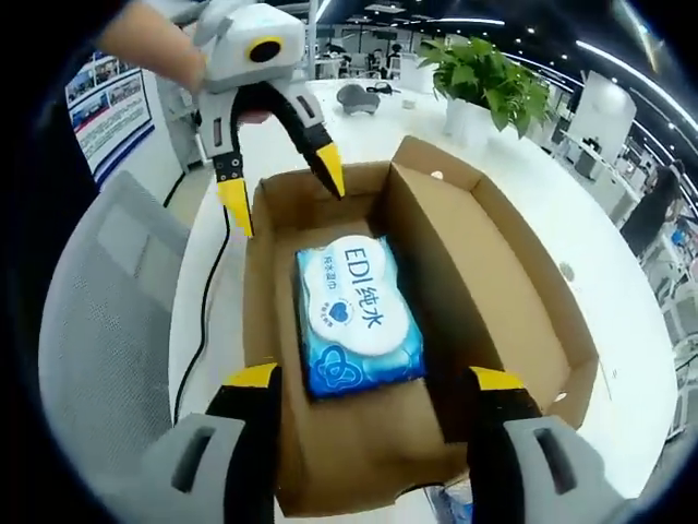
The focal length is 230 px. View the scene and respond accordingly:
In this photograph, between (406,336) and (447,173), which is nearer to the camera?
(406,336)

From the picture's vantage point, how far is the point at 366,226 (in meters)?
0.301

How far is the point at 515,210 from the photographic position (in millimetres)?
251

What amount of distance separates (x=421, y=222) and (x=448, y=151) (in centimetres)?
40.0

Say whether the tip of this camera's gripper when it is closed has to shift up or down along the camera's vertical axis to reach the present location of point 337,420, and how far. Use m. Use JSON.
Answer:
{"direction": "down", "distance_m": 0.079}

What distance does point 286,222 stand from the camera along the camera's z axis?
0.884 feet

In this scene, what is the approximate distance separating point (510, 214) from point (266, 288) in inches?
11.97

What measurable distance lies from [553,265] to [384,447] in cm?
26.3

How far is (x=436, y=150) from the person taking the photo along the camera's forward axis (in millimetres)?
249

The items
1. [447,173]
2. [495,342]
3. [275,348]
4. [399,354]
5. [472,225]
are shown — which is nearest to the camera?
[495,342]

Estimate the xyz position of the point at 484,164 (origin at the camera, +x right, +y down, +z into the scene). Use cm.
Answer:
(28.9, -25.2, 47.0)

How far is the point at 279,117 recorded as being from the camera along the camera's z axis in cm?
17.1

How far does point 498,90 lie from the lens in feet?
1.131

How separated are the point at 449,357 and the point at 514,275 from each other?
11.7 cm

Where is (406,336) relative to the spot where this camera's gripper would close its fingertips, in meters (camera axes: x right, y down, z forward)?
(0.018, -0.004, 0.036)

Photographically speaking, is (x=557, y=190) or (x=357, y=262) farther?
(x=557, y=190)

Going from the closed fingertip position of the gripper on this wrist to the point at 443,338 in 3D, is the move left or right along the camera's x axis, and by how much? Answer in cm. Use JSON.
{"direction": "right", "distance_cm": 5.4}

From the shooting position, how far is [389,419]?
171mm

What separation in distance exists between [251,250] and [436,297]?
15.9cm

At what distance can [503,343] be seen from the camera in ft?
0.438

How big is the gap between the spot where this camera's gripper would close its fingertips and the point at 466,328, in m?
0.069

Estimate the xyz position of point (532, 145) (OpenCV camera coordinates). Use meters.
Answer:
(0.723, -0.529, 0.702)

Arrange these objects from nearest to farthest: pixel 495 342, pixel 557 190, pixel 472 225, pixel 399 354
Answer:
pixel 495 342, pixel 399 354, pixel 472 225, pixel 557 190

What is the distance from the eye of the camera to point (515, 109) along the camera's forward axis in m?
0.377

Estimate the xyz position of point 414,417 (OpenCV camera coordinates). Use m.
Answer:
(0.044, 0.136, 0.172)

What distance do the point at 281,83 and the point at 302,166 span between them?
264mm

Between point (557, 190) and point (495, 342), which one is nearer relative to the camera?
point (495, 342)
